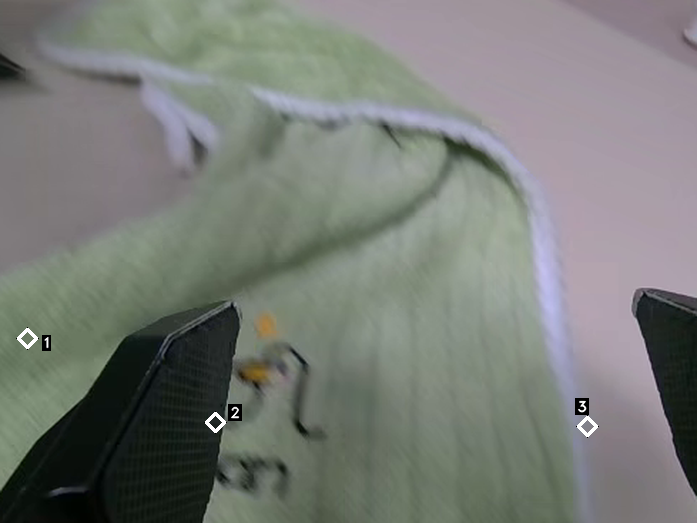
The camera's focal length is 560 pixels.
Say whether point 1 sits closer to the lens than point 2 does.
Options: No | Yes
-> No
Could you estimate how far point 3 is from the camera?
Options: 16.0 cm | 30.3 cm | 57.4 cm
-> 16.0 cm
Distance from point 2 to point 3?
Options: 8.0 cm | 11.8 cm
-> 11.8 cm
